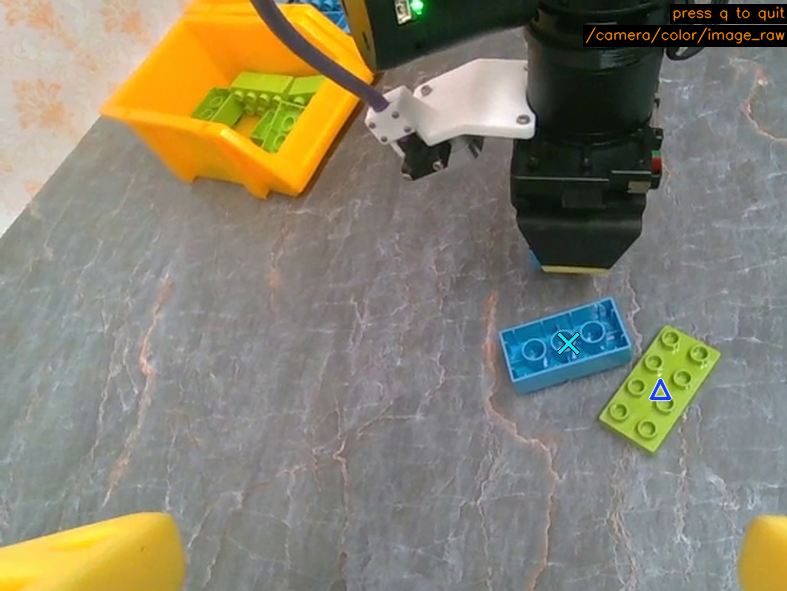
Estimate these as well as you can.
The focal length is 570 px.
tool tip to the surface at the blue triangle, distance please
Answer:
219 mm.
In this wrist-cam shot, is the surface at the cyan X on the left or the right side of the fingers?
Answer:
Right.
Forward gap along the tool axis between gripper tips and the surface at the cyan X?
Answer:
206 mm.
